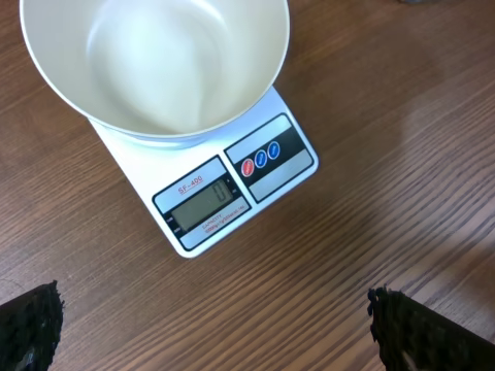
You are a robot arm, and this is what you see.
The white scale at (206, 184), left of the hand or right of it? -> left
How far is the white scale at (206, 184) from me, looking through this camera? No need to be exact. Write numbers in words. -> twenty-eight centimetres
